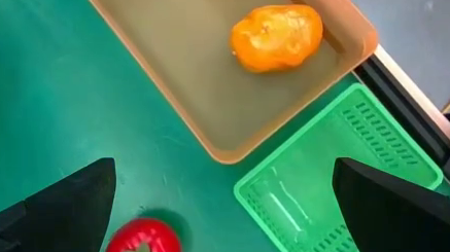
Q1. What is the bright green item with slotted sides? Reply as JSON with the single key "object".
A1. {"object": "plastic basket"}

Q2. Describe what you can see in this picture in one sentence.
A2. Between two black gripper fingers is a green surface holding a tan tray with a wrinkled orange object in it, a green plastic basket and a round red object.

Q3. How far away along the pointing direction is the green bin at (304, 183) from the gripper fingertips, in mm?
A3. 202 millimetres

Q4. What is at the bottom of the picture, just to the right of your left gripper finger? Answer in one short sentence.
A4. It is a shiny, round red object, partly cut off by the edge of the picture.

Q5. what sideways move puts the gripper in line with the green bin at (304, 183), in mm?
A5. Right by 95 millimetres

